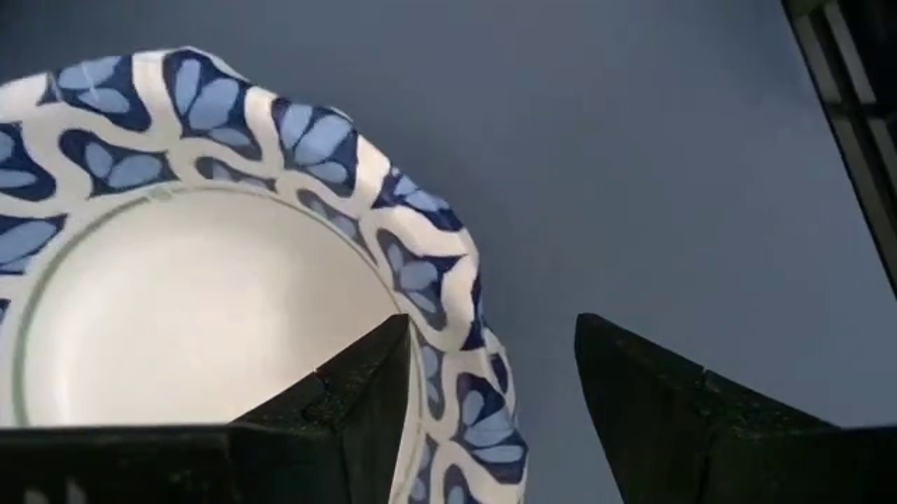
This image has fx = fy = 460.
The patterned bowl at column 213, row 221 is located 102mm from the end effector's fingertips.
